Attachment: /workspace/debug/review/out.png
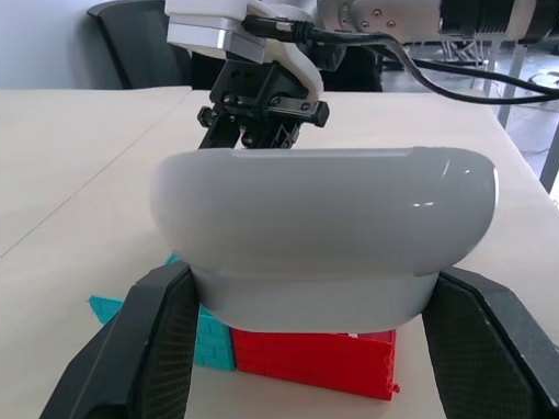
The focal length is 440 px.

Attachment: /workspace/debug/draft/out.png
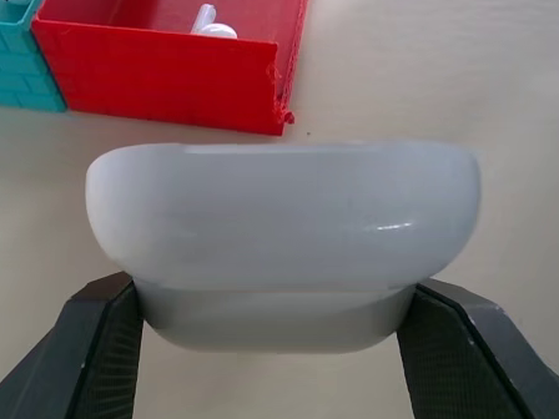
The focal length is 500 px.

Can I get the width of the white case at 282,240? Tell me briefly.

Best guess: 5.3 centimetres.

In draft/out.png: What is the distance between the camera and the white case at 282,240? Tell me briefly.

It's 7.1 centimetres away.

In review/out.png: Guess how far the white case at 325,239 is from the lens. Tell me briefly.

That's 7.3 centimetres.

